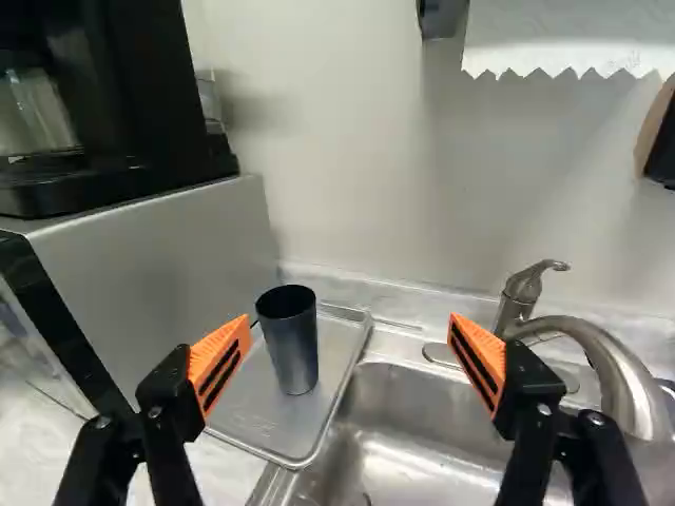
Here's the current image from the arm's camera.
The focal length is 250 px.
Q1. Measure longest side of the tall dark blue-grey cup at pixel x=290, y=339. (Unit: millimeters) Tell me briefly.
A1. Around 179 mm long.

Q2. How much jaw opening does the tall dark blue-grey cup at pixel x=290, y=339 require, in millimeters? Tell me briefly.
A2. 74 mm

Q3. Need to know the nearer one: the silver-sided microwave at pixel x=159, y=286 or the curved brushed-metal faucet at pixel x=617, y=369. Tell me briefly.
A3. The curved brushed-metal faucet sits closer.

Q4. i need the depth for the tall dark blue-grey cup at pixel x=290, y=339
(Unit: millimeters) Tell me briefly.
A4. About 352 mm.

